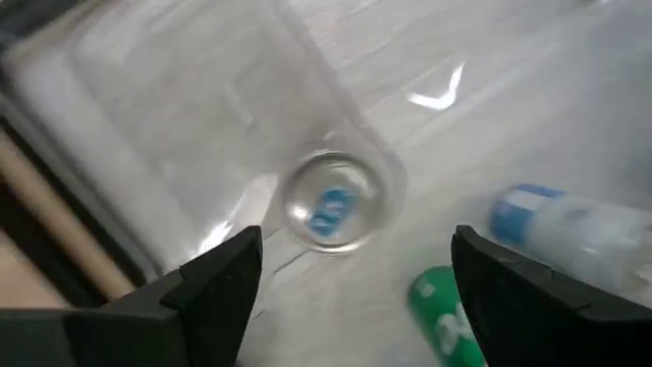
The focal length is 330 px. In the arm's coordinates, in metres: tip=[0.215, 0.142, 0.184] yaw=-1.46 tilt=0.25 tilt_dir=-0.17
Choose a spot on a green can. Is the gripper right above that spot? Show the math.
Green can: at (433, 296)
Going straight down, the gripper lands at: (325, 183)
Error right in the picture ~ 0.089 m
Error up in the picture ~ -0.092 m
Picture right, in the arm's axes = (cos(yaw), sin(yaw)) = (cos(-1.46), sin(-1.46)) = (0.111, -0.994)
Picture up, in the arm's axes = (-sin(yaw), cos(yaw)) = (0.994, 0.111)
Move = error right * picture right + error up * picture up = 0.089 * (0.111, -0.994) + (-0.092) * (0.994, 0.111) = (-0.082, -0.099) m
Target = tip + move = (0.215, 0.142) + (-0.082, -0.099) = (0.133, 0.043) m
Length of the move = sqrt((-0.082)**2 + (-0.099)**2) = 0.129 m
Lined up (within 0.02 m)? 0.129 >= 0.02, so no
